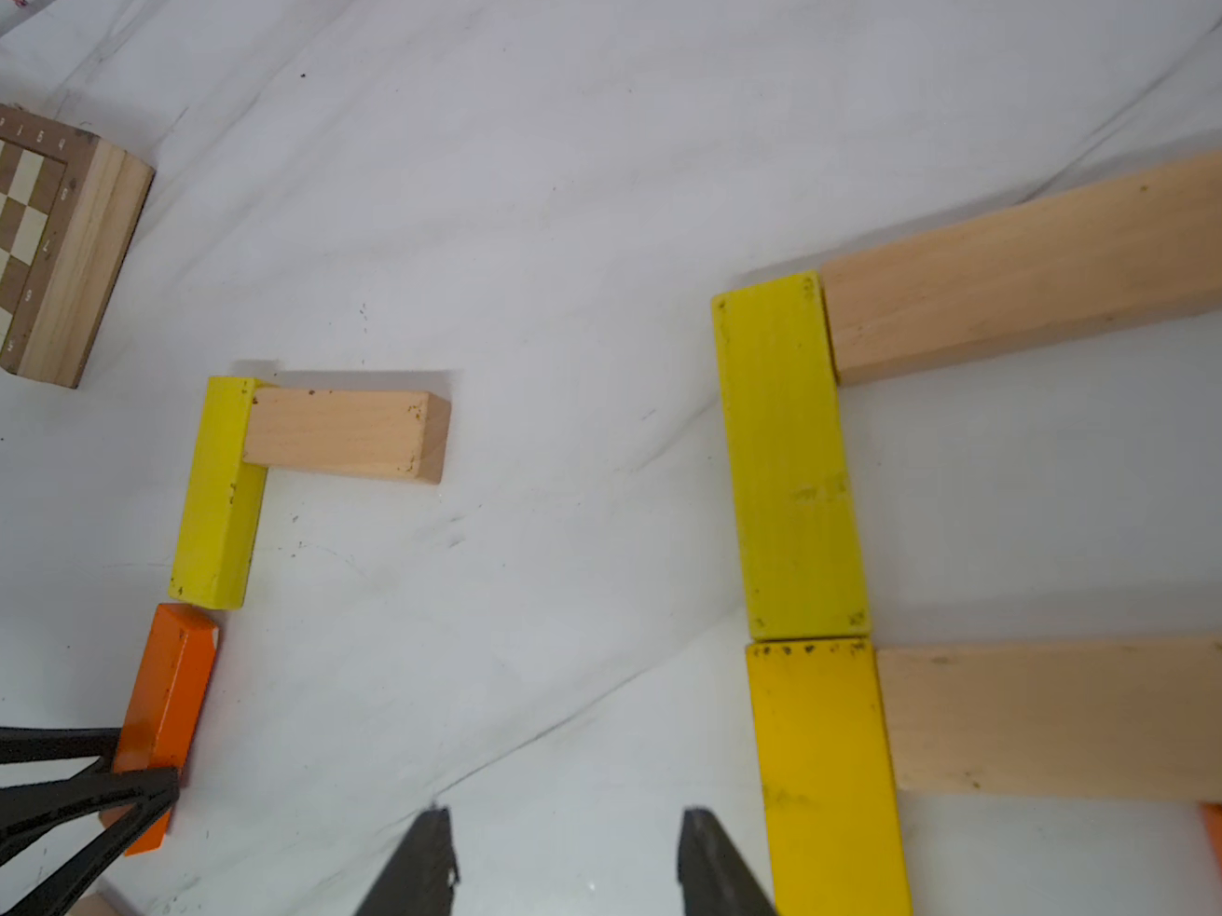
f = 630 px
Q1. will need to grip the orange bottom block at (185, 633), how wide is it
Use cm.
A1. 2.9 cm

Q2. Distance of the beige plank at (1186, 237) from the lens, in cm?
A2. 13.4 cm

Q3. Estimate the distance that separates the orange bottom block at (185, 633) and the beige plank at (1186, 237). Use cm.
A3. 32.1 cm

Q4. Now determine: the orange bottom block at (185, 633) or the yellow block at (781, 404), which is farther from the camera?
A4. the orange bottom block

